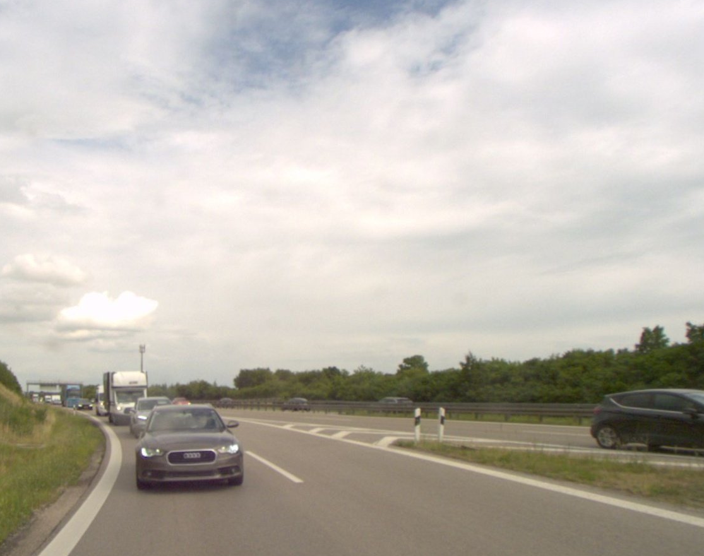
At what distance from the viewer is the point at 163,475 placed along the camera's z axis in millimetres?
8371

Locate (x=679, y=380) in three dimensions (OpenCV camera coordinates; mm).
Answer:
(21020, 7498, 45238)

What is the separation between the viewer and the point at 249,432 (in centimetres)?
2383

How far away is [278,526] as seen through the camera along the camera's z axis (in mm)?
6926

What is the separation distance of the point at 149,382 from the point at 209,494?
2429 cm

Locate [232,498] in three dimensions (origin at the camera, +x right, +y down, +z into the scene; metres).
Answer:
(-1.99, 3.61, 8.98)

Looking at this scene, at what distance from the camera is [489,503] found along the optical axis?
345 inches

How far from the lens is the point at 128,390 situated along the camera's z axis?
101 feet

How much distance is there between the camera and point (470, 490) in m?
9.81

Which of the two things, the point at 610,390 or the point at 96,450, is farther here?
the point at 610,390

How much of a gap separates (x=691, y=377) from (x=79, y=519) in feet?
152

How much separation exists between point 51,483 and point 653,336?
50.5 meters

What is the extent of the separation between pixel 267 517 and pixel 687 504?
5640 millimetres

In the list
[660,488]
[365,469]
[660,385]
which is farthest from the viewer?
[660,385]

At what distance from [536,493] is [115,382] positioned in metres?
26.5

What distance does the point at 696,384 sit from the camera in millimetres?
45539

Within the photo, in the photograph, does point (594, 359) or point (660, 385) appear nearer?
point (660, 385)

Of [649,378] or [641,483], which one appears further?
[649,378]

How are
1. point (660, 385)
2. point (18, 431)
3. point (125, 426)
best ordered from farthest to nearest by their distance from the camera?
point (660, 385)
point (125, 426)
point (18, 431)

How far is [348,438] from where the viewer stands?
20.7 metres

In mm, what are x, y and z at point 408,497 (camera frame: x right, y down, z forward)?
(842, 3460, 9154)

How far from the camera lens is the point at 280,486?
33.0 ft

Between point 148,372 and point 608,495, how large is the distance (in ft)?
92.0
